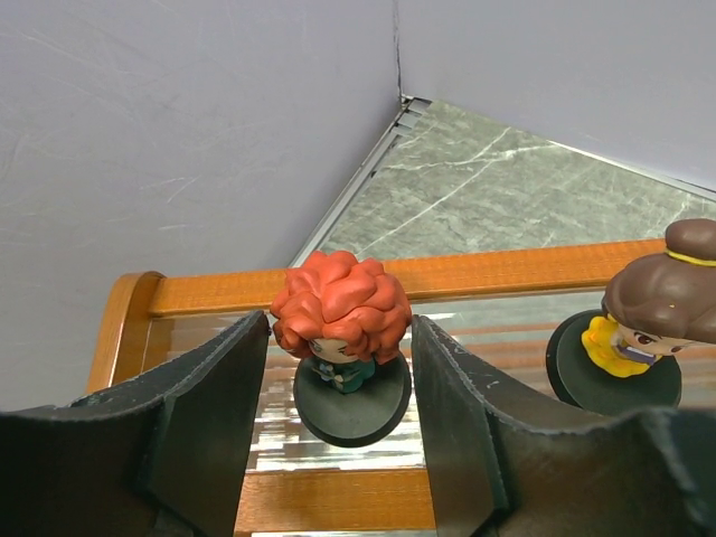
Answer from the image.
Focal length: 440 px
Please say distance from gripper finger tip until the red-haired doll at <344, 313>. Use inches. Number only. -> 0.7
